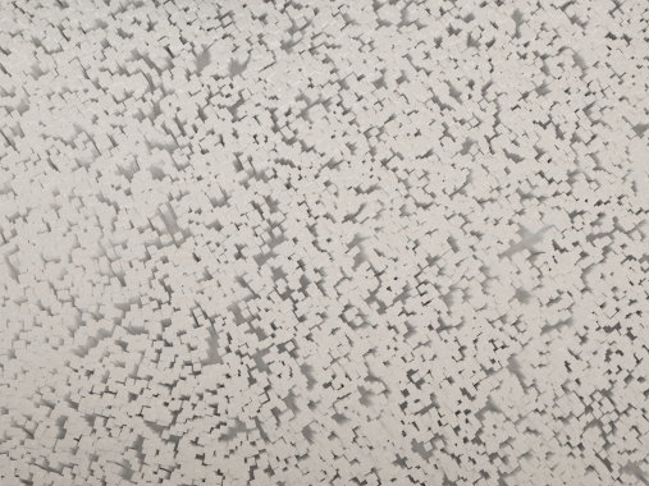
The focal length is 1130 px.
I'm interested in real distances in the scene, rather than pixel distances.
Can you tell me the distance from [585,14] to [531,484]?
22.9 inches

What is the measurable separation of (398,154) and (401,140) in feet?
0.07

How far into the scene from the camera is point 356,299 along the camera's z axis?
138 centimetres

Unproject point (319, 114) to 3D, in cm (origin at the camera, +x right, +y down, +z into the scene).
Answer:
(-1, -16, 139)

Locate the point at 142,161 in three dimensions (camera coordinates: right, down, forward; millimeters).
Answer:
(-222, -100, 1388)

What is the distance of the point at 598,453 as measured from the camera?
1387 millimetres

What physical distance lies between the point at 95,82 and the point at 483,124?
1.59 ft

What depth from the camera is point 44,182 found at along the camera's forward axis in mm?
1387

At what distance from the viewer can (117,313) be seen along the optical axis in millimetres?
1378

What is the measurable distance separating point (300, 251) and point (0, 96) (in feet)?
1.35

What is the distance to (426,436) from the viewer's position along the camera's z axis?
4.52 feet

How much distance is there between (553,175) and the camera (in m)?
1.40

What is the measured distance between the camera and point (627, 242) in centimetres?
140

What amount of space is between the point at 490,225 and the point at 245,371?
0.34 m

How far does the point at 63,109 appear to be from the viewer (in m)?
1.39

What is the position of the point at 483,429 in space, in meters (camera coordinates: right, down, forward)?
(0.19, 0.22, 1.38)

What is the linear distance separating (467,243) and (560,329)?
15cm

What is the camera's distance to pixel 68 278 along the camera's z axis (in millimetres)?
1379
